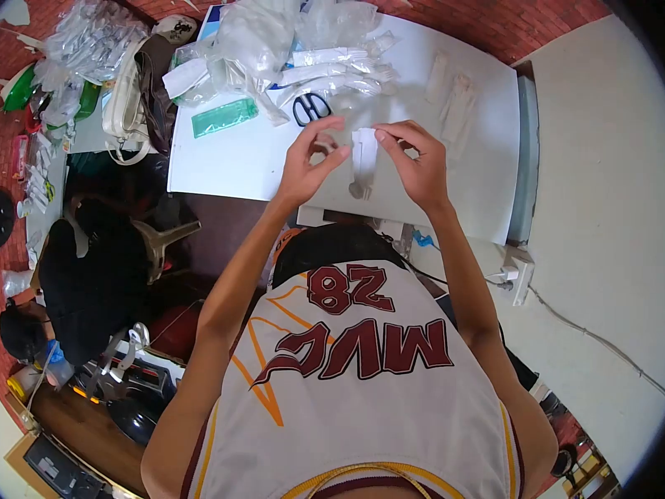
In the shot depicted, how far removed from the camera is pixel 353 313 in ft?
1.008

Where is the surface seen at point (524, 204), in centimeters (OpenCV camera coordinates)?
(59.0, -13.4, 61.0)

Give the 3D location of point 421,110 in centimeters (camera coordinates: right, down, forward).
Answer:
(22.2, -33.3, 52.9)

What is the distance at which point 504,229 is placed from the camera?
63.2 centimetres

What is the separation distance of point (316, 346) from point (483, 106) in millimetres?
732

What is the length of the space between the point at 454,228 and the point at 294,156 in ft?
0.836

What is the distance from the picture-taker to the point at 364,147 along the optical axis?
0.360 m

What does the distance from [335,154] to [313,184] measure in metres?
0.053

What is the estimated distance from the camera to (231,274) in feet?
1.221

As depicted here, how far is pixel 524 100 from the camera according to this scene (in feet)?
1.722

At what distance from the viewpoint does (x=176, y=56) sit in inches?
15.92

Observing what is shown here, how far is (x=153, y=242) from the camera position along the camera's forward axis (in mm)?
943

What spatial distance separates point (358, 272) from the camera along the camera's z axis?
1.287 feet

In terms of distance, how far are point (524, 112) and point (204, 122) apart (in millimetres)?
912

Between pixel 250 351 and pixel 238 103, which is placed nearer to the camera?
pixel 250 351

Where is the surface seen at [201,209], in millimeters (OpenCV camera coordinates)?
(-757, -237, 1336)

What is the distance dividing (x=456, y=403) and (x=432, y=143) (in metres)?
0.302

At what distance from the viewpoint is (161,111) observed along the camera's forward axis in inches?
19.77

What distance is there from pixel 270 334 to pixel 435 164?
0.969 feet
